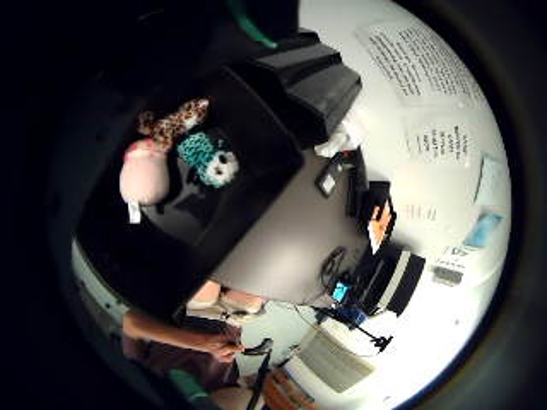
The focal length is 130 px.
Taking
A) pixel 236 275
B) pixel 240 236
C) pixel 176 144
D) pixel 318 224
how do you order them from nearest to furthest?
pixel 240 236, pixel 176 144, pixel 236 275, pixel 318 224

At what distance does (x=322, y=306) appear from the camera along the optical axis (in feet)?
1.659

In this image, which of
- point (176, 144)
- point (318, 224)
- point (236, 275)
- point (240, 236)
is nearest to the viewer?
point (240, 236)

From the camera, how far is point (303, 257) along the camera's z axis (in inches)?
17.31

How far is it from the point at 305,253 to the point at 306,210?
0.521ft

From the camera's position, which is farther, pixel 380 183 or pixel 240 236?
pixel 380 183

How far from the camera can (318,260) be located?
475mm

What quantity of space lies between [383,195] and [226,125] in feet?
2.290

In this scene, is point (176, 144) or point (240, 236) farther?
point (176, 144)

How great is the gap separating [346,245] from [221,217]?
56.8 cm

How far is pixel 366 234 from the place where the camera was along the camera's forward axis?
0.641 meters

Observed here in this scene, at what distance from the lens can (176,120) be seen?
0.574 ft

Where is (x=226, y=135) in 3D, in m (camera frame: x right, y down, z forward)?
(-0.114, -0.139, 0.260)

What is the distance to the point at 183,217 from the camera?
0.233m

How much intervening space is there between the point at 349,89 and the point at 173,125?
362 millimetres

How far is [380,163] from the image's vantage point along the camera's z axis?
0.499m

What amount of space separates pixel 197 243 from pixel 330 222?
1.526ft

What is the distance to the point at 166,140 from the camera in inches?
6.85

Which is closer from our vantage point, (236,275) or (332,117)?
(332,117)

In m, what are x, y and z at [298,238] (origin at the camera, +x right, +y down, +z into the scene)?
(0.070, 0.139, 0.427)

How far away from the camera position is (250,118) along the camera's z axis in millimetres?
169

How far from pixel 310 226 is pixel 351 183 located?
0.298 meters

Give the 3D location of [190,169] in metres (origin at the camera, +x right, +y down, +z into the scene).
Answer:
(-0.183, -0.058, 0.236)
